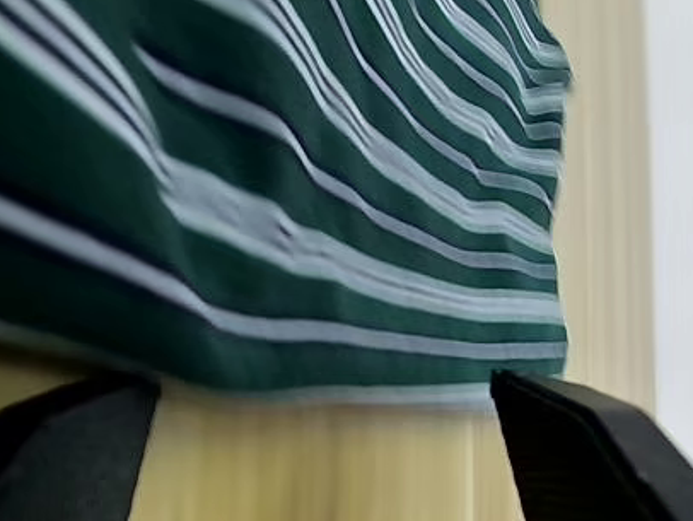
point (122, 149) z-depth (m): 0.107
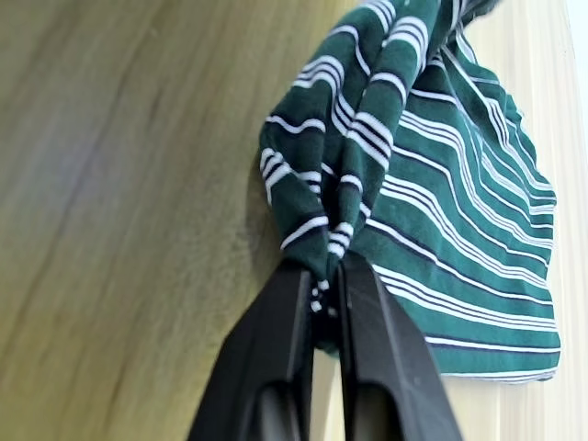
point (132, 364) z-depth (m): 0.082
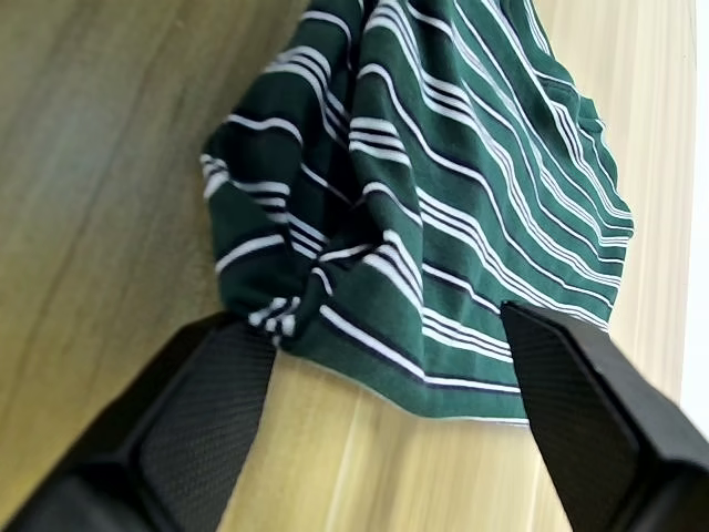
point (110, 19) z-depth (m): 0.092
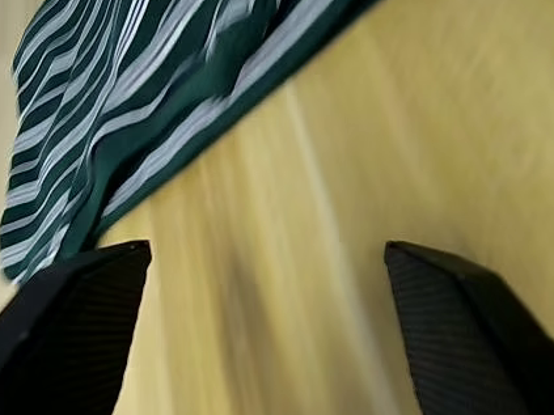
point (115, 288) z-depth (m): 0.081
